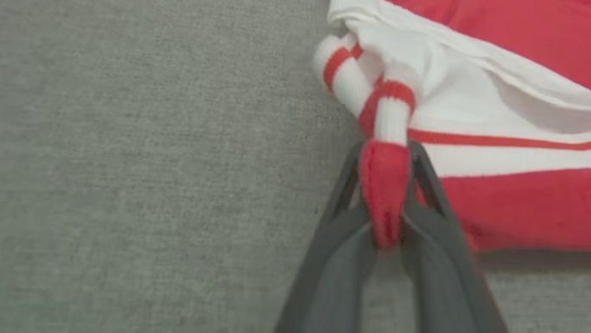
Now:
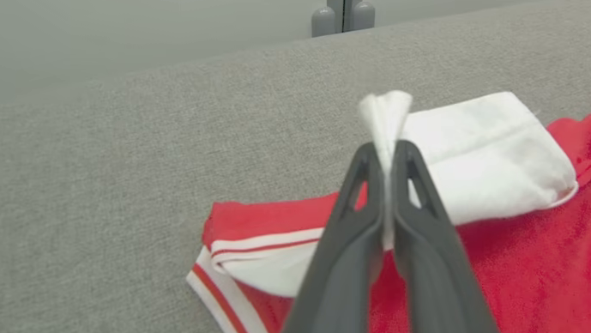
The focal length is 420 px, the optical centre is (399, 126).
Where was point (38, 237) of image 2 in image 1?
out of view
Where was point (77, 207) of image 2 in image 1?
out of view
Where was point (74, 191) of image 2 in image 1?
out of view
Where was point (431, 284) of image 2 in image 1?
on the gripper
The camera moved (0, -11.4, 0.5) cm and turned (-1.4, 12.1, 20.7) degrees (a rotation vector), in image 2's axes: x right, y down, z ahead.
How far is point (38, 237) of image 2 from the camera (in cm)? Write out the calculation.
Same point in image 1: out of view, so can't triangulate
Depth by eye ≈ 20.7 cm
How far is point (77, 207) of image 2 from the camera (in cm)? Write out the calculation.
Same point in image 1: out of view, so can't triangulate
Depth by eye ≈ 22.2 cm
